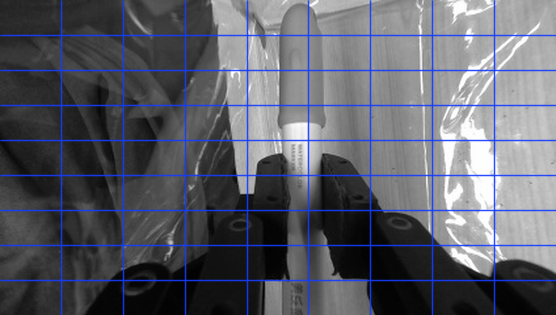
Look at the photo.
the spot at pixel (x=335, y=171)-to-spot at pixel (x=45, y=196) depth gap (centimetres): 10.4
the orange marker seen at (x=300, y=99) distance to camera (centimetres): 11.5
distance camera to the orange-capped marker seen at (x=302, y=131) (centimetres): 11.1
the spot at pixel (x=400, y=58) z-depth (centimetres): 17.9
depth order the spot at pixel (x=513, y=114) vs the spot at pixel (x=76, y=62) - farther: spot at pixel (x=76, y=62)
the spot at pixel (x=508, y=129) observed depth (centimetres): 17.4
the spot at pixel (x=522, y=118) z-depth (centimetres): 17.2
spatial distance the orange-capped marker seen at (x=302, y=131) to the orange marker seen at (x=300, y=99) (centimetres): 1.4
